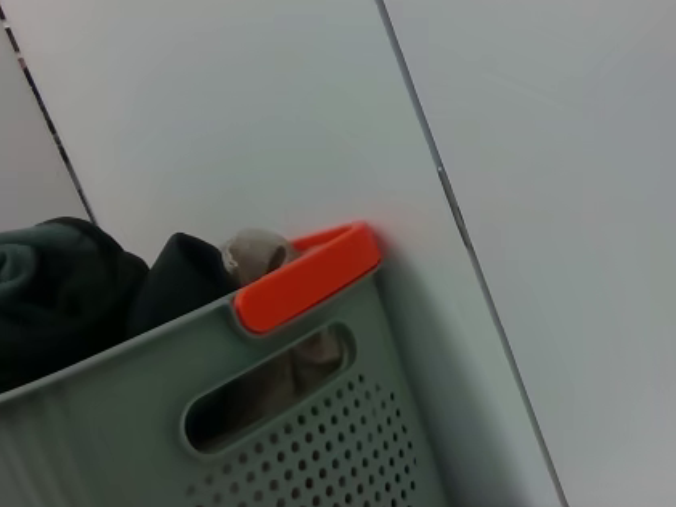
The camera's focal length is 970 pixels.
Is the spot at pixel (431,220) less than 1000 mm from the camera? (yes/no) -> yes
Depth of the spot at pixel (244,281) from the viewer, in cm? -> Somewhere near 51.5 cm.
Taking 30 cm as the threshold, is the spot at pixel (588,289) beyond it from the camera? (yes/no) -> yes
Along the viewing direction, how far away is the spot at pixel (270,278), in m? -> Maybe 0.468 m.
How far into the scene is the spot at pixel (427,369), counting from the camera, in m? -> Close to 0.564 m.
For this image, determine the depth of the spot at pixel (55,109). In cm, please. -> About 77.7 cm from the camera.
